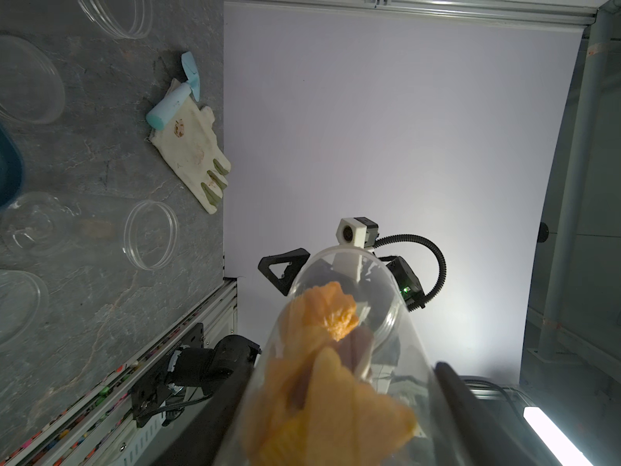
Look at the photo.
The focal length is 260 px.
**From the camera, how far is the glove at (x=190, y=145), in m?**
About 0.516 m.

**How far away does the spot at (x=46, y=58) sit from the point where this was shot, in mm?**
About 270 mm.

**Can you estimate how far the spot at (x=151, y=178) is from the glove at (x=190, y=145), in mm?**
About 118 mm.

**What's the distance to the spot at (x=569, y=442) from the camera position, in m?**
About 0.574 m.

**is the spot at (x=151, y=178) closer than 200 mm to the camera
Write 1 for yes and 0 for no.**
0

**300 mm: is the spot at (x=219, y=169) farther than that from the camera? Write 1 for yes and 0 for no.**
1

